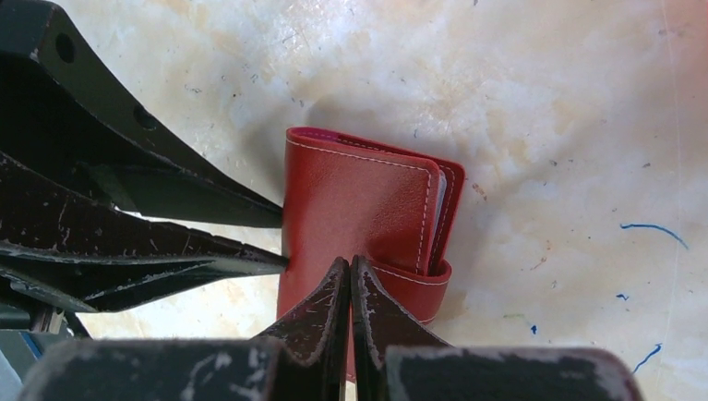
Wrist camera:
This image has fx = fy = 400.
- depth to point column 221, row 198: 6.7 inches
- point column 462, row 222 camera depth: 6.5 inches
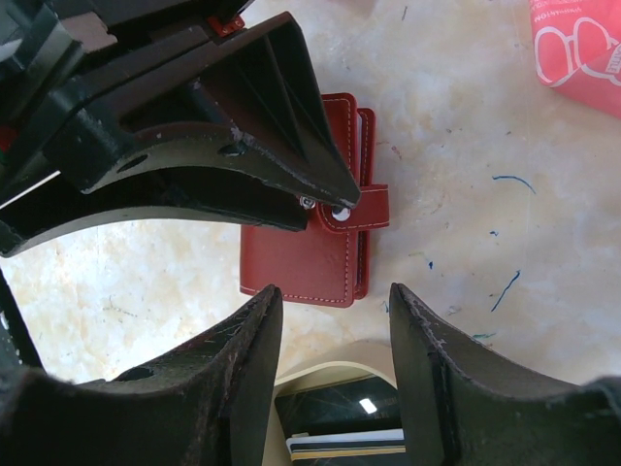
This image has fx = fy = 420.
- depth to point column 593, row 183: 7.2 inches
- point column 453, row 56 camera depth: 8.2 inches
